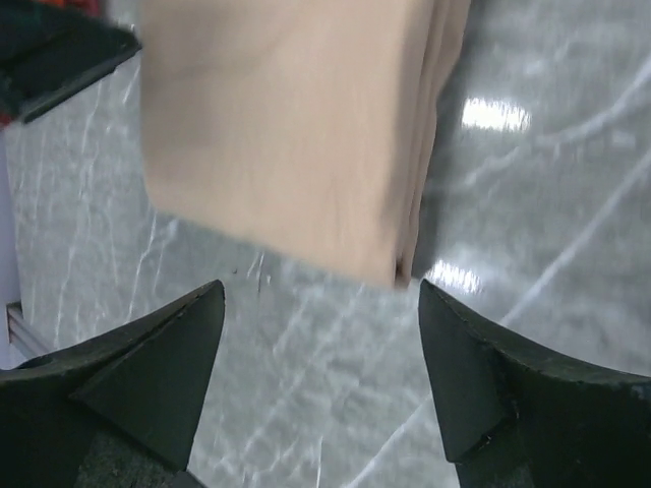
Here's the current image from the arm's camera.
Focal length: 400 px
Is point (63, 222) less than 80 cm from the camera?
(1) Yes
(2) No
1
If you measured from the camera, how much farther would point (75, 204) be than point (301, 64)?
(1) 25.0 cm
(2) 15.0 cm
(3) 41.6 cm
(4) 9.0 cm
1
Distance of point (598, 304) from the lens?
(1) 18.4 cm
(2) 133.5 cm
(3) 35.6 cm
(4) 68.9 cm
1
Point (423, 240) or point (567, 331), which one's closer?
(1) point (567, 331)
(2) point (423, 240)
1
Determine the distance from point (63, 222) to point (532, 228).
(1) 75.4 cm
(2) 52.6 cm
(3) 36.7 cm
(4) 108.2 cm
2
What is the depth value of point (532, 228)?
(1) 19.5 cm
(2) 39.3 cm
1
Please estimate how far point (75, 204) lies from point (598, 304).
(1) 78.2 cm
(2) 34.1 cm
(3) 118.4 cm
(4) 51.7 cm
4
